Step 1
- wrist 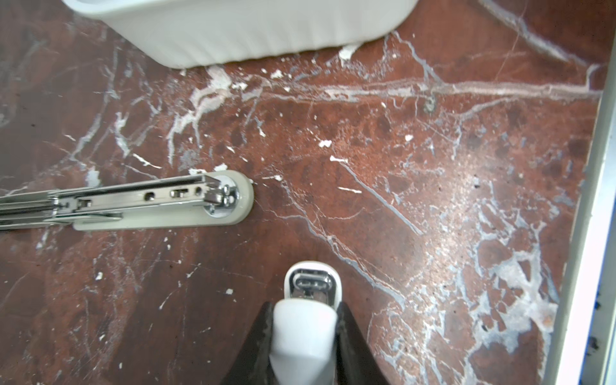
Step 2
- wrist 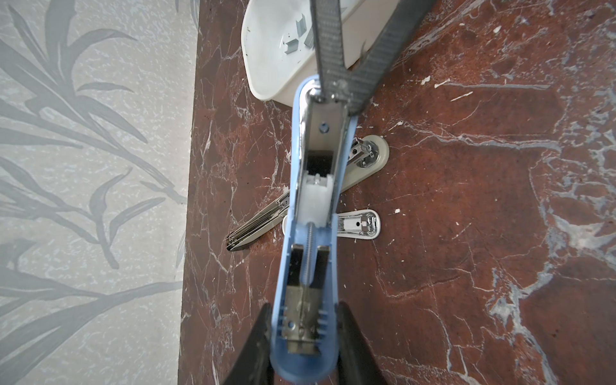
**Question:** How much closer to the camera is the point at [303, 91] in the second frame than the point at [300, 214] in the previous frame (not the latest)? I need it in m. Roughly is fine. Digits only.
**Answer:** 0.06

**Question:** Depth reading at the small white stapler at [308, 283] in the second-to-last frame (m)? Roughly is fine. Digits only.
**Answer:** 0.10

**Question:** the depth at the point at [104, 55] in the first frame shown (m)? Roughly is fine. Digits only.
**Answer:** 0.21

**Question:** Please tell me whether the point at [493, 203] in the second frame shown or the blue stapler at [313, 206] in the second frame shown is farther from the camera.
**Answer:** point at [493, 203] in the second frame shown

